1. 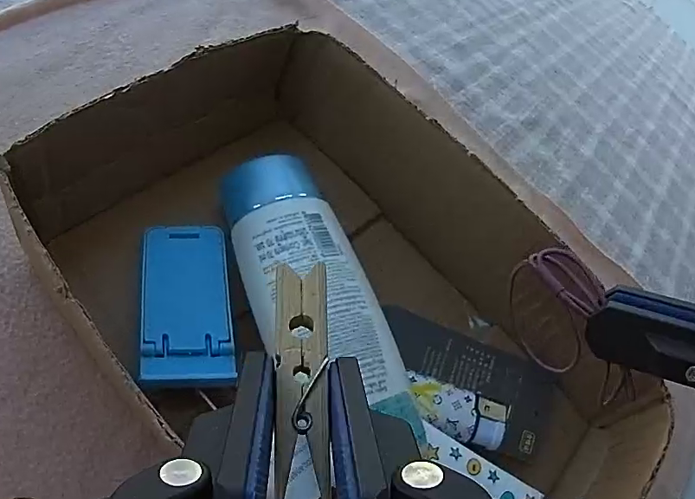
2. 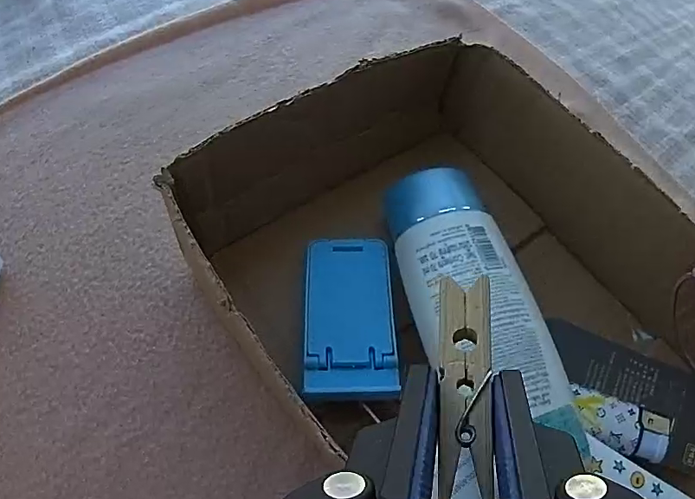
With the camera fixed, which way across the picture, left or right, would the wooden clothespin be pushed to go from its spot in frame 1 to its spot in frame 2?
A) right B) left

A) right

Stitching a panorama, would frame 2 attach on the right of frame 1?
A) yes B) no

B) no

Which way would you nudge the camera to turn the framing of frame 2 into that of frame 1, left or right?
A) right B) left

A) right

